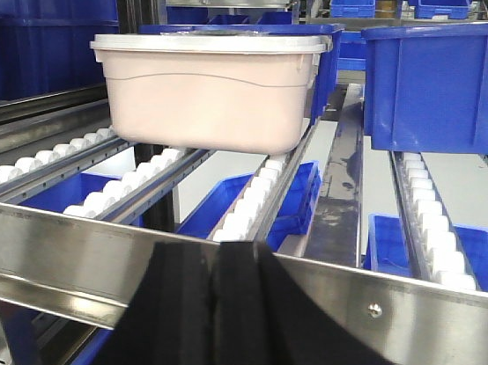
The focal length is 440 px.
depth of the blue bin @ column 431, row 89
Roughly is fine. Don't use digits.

Fifty-seven centimetres

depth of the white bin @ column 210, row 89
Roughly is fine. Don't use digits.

Fifty-five centimetres

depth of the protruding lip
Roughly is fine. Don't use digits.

Fifty-two centimetres

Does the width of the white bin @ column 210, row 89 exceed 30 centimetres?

No

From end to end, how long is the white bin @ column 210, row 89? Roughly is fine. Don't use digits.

Twenty-eight centimetres

